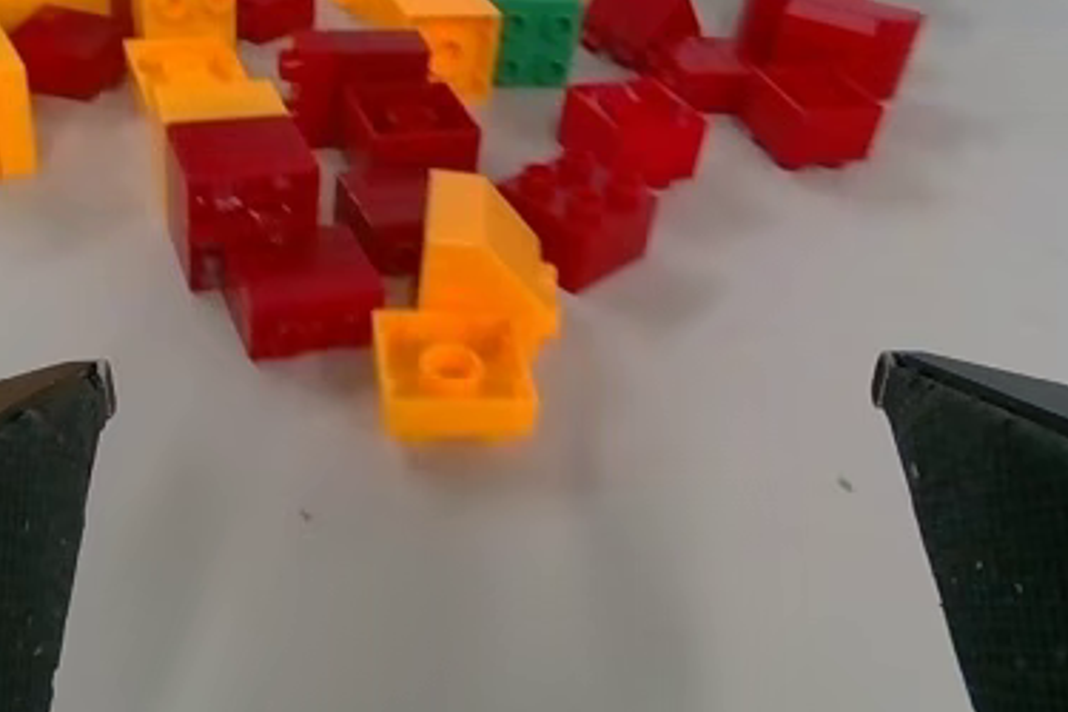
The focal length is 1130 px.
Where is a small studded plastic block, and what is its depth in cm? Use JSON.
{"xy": [588, 212], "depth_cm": 27.2}
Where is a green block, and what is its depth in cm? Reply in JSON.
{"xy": [542, 12], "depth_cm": 36.1}
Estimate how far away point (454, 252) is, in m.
0.236
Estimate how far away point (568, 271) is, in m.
0.278
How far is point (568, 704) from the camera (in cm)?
18.5
